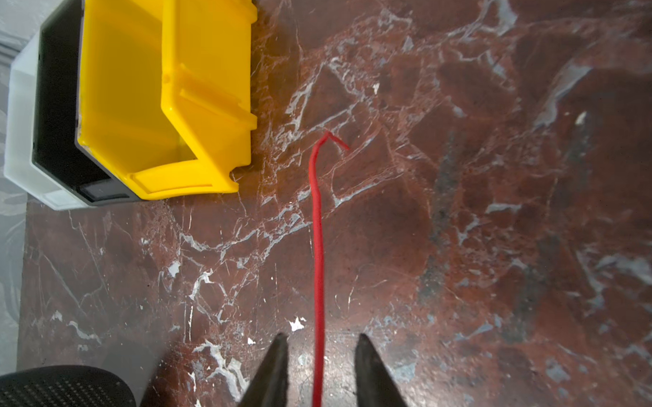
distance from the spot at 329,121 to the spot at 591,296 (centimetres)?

16.3

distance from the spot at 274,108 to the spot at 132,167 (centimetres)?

13.7

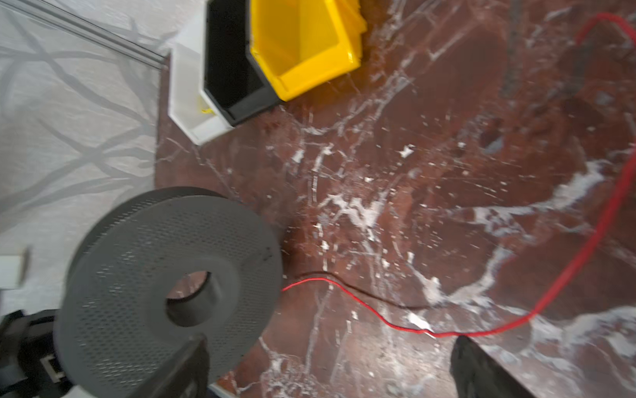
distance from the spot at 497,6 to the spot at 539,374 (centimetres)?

28.2

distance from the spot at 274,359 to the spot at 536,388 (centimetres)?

29.6

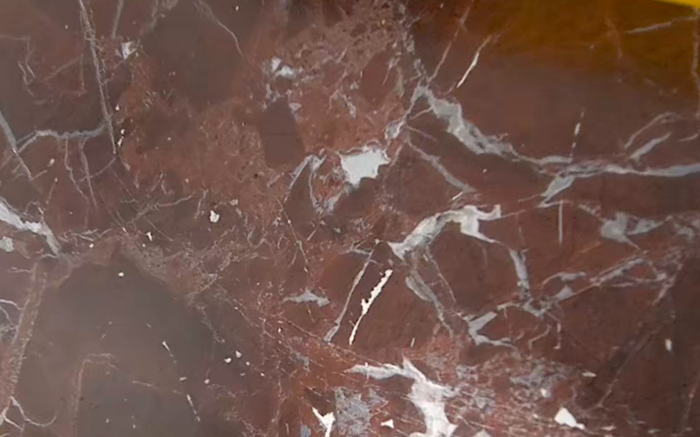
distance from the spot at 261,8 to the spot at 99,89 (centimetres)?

11.5

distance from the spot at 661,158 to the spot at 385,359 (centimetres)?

11.1

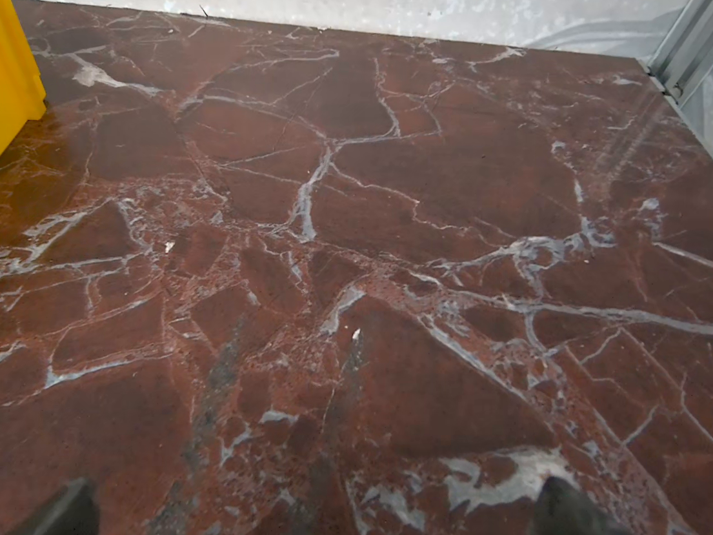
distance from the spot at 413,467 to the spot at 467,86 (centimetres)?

26.8

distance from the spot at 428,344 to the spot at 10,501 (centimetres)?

16.9

